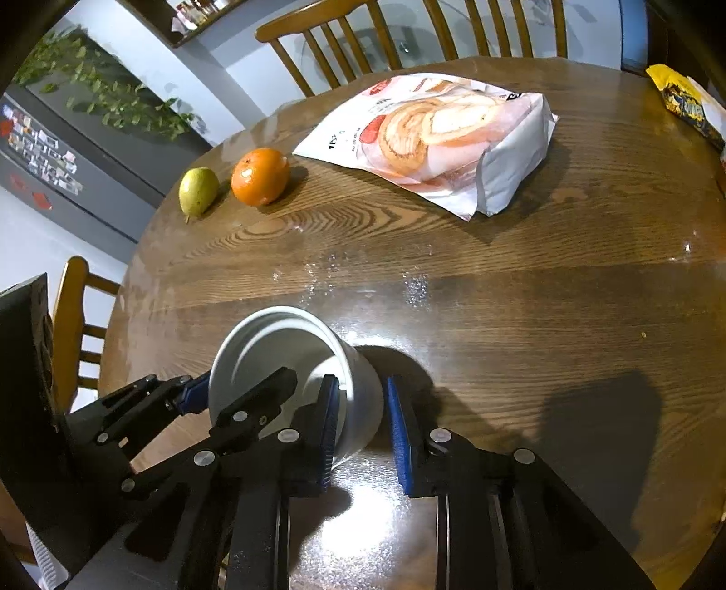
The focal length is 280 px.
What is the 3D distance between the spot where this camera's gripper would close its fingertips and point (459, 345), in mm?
61

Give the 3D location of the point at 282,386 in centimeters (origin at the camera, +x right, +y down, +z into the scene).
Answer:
(-3.9, 3.8, 13.4)

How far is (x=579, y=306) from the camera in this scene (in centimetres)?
12.6

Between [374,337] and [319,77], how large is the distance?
1.193m

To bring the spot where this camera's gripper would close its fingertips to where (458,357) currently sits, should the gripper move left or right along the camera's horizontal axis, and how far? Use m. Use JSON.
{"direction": "right", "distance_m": 0.053}

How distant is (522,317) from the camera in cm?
13.9

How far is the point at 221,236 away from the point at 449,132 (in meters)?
0.255

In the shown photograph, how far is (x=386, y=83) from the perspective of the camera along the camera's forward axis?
234 mm

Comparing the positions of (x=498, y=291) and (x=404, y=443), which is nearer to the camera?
(x=404, y=443)

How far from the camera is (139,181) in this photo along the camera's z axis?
77.2cm

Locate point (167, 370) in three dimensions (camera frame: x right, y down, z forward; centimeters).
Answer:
(-21.1, 6.5, 24.9)

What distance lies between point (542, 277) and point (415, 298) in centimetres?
8.1

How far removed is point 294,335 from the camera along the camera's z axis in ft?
0.461

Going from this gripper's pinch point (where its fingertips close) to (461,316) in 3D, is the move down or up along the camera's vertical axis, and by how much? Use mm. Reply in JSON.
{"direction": "up", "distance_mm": 33}

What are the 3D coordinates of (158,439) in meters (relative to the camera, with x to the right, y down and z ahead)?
(-0.224, 0.143, 0.226)

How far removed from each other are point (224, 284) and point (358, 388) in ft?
0.656

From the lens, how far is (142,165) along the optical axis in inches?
30.05

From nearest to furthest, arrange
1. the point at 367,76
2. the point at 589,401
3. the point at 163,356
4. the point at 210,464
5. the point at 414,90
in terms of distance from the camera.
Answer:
the point at 210,464 → the point at 589,401 → the point at 414,90 → the point at 163,356 → the point at 367,76

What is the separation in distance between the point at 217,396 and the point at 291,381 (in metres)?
0.042

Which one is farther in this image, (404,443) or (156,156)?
(156,156)

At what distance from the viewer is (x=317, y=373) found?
16.4 centimetres

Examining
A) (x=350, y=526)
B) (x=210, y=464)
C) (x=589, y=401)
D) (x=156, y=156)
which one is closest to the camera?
(x=210, y=464)

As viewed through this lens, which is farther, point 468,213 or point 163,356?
point 163,356

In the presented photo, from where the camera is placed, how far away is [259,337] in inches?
5.46

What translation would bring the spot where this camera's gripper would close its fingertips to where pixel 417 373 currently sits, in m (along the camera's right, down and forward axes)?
(0.031, -0.001, 0.024)

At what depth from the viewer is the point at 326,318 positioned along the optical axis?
0.619 feet

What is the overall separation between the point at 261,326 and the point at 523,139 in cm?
17.8
